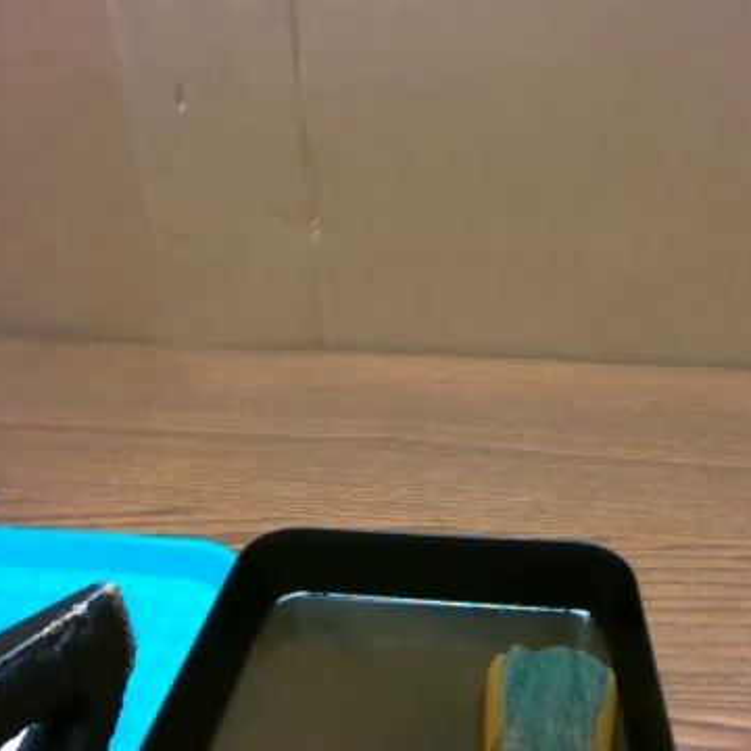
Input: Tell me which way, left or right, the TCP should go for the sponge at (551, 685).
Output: right
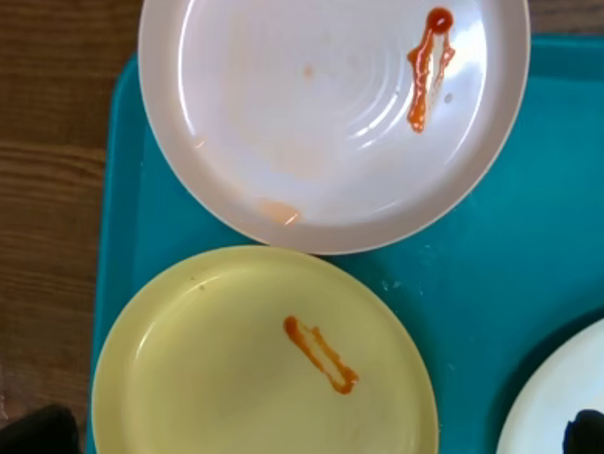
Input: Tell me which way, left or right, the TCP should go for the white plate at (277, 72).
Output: left
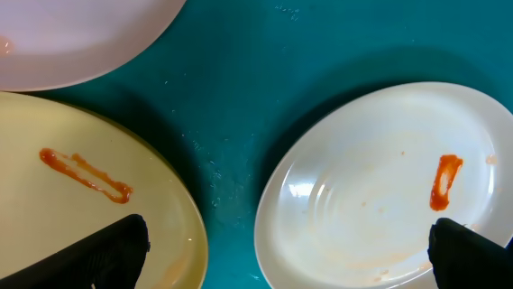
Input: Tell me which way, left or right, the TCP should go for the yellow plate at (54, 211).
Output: left
